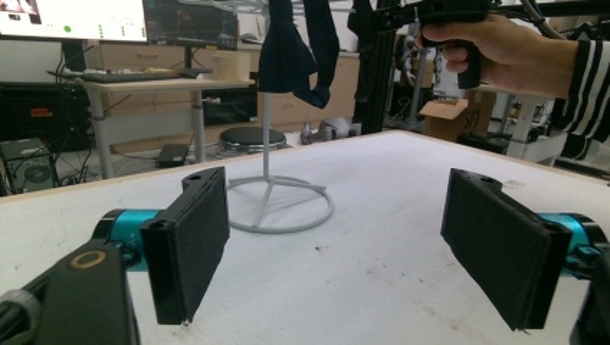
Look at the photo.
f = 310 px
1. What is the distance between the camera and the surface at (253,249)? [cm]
Approximately 27.3cm.
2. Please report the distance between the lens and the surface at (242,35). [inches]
The depth is 112.5in.
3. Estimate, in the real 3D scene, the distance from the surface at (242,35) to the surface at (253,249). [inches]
Around 116.3in.
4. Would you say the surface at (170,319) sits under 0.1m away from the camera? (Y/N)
Y
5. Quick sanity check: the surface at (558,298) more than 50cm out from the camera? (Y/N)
N
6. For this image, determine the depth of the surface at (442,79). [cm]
Estimated at 367.0cm.
